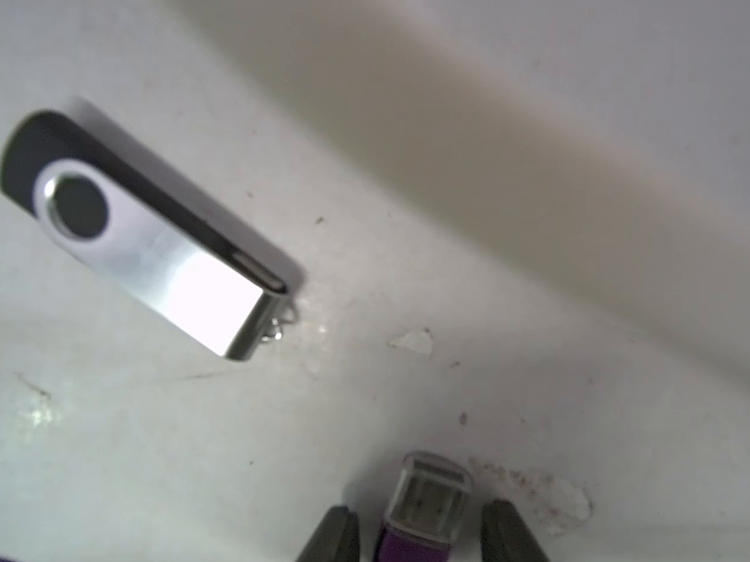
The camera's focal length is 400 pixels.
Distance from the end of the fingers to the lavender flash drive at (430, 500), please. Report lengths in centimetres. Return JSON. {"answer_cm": 1}
